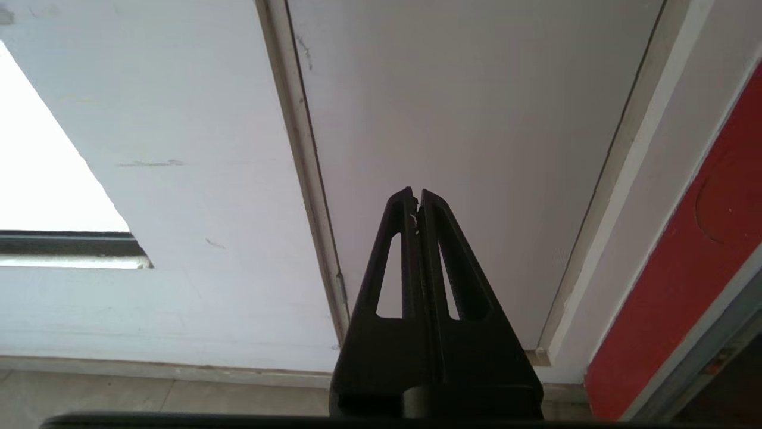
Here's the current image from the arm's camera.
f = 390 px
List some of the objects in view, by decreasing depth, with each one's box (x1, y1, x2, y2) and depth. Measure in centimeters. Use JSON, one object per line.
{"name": "window", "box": [0, 41, 150, 268], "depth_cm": 94.7}
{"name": "white door", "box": [289, 0, 661, 349], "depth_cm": 62.5}
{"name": "red panel", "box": [585, 66, 762, 419], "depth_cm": 57.8}

